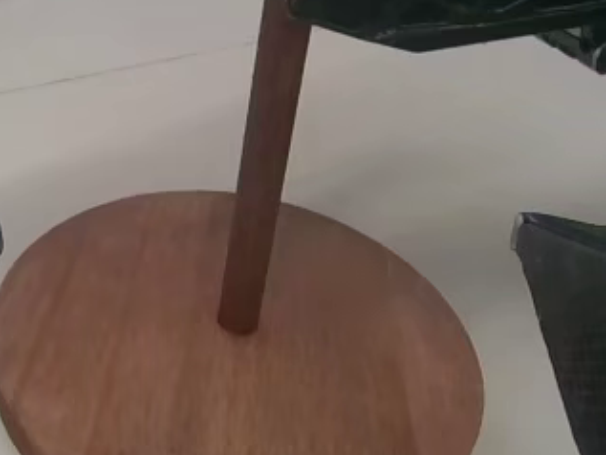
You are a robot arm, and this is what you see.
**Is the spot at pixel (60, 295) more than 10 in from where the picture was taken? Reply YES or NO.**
NO

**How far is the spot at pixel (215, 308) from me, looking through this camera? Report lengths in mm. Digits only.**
223

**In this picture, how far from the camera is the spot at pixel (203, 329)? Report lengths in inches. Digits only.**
8

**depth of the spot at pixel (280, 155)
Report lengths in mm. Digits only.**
181

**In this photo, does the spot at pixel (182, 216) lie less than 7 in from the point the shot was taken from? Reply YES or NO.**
NO

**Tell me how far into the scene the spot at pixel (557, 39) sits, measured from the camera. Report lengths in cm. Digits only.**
18

